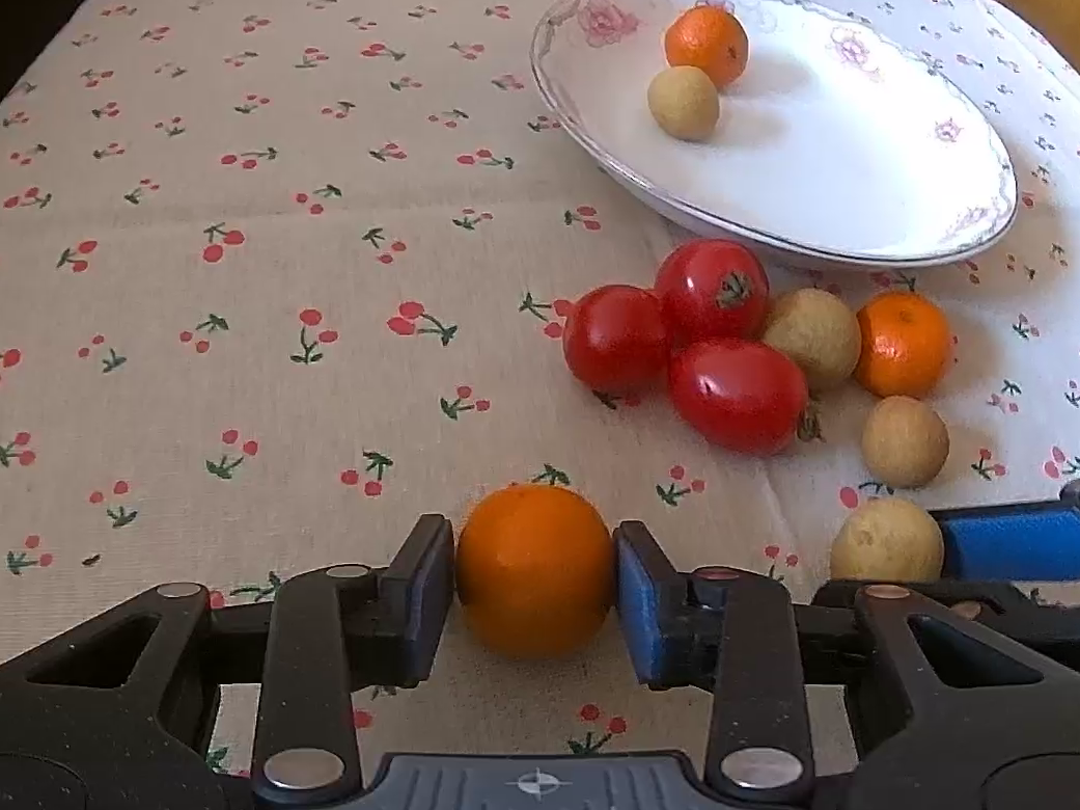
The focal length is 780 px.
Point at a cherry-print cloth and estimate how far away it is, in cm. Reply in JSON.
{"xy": [230, 301], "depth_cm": 20.8}
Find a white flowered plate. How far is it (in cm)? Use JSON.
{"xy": [848, 152], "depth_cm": 28.4}
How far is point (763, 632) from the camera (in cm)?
8.6
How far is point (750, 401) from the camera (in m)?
0.18
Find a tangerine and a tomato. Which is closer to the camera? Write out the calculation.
Tangerine: at (536, 555), depth ≈ 13.5 cm
Tomato: at (617, 348), depth ≈ 19.2 cm
Compare the depths: 13.5 < 19.2
Answer: tangerine
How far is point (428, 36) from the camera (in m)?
0.32
